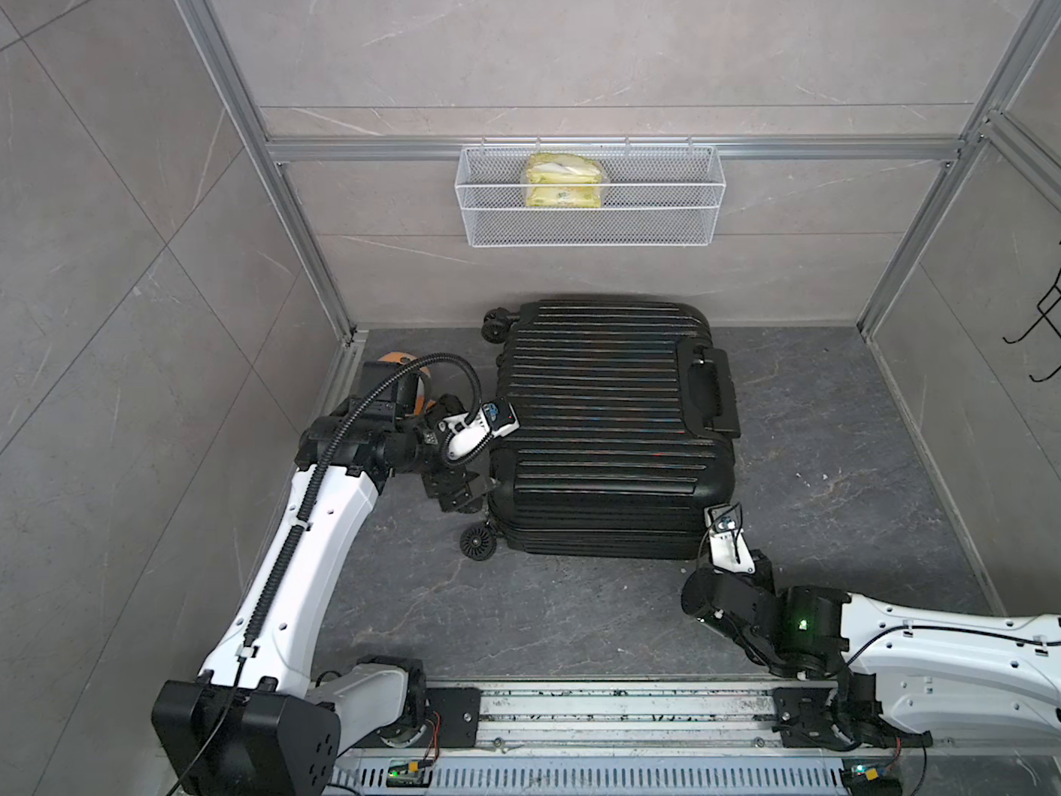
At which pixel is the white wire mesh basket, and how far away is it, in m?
(537, 196), 0.881 m
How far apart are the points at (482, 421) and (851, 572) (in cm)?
66.2
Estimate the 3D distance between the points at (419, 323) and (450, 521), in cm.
51.6
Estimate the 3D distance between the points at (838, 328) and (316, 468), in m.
1.115
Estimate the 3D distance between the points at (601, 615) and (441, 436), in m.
0.408
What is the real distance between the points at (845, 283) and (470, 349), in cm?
82.7
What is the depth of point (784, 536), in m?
0.926
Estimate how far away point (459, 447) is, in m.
0.660
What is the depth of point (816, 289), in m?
1.198
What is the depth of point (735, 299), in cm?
119.9
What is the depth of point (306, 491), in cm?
47.0
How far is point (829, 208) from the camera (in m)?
1.052
